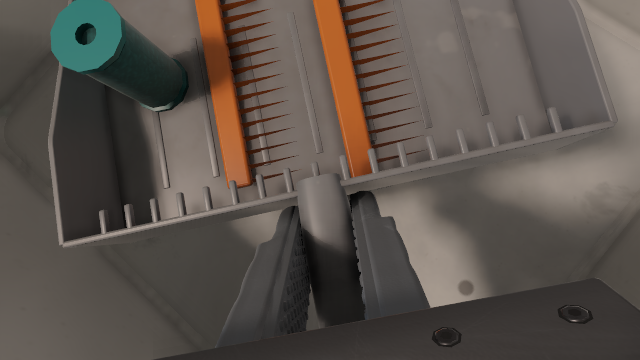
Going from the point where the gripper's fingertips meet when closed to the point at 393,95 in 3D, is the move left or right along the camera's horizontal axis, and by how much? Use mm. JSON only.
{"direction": "right", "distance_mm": 35}

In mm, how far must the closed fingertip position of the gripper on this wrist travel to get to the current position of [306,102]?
70

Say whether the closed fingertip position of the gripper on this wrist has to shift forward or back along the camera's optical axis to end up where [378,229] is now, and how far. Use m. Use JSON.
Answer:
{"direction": "back", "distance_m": 0.051}

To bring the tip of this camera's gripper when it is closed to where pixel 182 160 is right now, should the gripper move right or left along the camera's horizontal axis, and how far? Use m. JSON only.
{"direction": "left", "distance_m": 0.085}

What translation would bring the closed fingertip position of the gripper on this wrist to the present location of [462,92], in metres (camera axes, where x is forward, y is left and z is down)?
(0.018, -0.071, -0.067)

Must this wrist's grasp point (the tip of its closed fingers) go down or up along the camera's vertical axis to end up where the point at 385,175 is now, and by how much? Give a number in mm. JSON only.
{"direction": "up", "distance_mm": 22}

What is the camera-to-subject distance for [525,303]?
0.07 metres

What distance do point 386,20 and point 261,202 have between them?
0.416 ft

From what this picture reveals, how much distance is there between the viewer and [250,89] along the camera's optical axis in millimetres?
216

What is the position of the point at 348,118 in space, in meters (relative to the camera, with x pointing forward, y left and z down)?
(0.203, -0.015, -0.033)

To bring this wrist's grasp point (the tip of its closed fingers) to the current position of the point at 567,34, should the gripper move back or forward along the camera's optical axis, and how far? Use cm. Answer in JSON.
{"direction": "back", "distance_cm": 1.9}

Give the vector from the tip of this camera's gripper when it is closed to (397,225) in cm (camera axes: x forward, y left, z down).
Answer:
(13.6, -6.0, 1.8)

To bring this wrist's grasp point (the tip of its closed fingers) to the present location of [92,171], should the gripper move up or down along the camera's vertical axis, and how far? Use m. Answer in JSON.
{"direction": "up", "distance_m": 0.025}

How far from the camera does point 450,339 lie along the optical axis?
6.2 centimetres

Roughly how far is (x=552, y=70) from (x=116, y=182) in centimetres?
23.9

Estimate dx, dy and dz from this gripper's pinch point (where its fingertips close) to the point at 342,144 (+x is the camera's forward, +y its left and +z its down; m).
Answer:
(0.023, -0.007, -0.040)

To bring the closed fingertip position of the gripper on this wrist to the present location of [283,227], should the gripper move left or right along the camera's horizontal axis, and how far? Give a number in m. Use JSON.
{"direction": "left", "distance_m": 0.021}

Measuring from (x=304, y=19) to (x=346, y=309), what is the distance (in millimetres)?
161

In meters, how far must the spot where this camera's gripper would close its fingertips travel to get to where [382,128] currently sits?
0.06

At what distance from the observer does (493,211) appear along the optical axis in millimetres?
313
